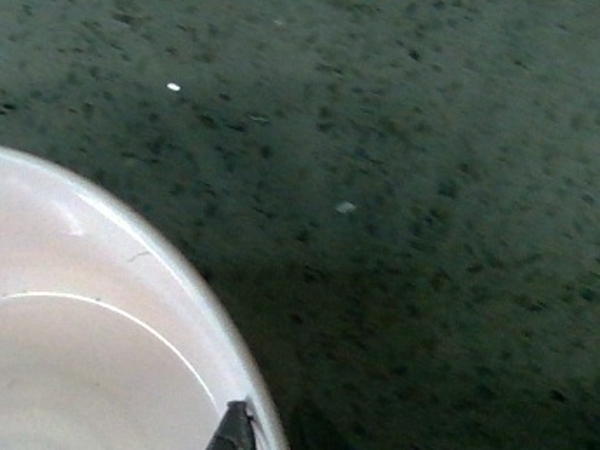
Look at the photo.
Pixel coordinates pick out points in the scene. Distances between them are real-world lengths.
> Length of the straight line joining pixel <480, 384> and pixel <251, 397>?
Approximately 2.0 inches.
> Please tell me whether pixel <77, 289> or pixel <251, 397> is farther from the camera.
Pixel <77, 289> is more distant.
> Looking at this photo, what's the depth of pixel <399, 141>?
Close to 5.3 inches.
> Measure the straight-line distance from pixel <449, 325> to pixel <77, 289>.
About 2.7 inches, straight-line.
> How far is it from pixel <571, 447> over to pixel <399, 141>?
I'd say 2.4 inches.
